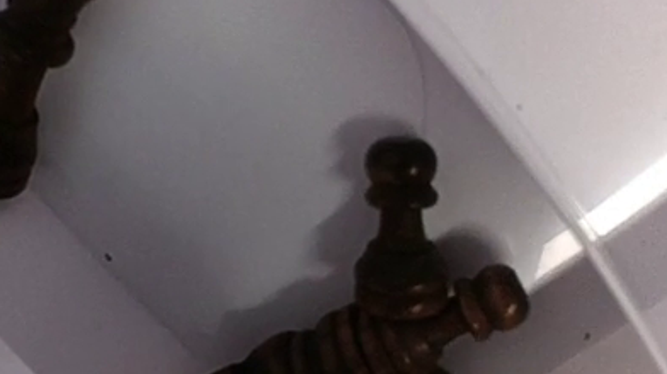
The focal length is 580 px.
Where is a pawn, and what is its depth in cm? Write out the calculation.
Pixel: (402, 272)
Endpoints: (402, 138), (402, 320)
Apparent size = 320 − 138 = 182 px
Physical size ≈ 2.8 cm
Depth = focal length × physical size / apparent size = 580 × 2.8 / 182 = 8.9 cm
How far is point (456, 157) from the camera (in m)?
0.091
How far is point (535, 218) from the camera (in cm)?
9.2
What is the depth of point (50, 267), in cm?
10.4
